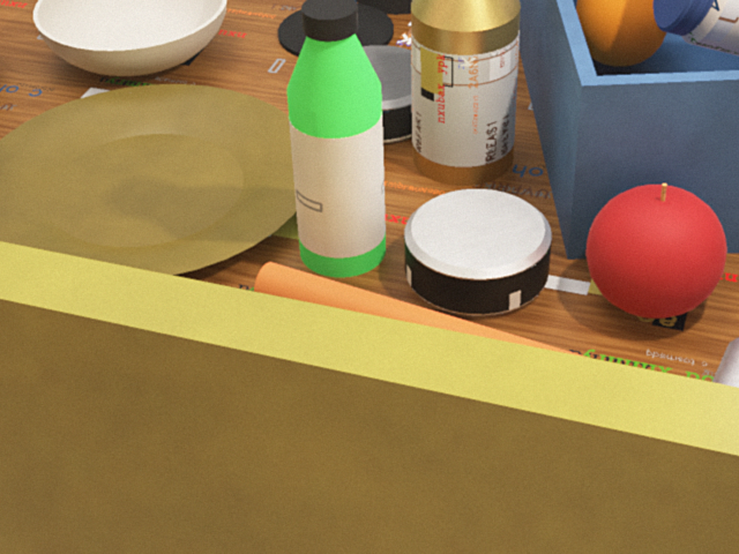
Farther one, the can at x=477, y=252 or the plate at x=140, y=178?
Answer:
the plate
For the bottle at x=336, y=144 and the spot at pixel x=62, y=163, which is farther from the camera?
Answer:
the spot at pixel x=62, y=163
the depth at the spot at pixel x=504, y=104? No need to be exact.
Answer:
0.81 m
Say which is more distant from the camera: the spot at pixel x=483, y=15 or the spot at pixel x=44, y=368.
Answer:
the spot at pixel x=483, y=15
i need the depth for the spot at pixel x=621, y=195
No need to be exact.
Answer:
0.71 m
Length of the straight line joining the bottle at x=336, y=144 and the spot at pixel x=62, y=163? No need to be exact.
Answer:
0.25 m
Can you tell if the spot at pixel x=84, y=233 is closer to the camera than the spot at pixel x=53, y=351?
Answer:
no
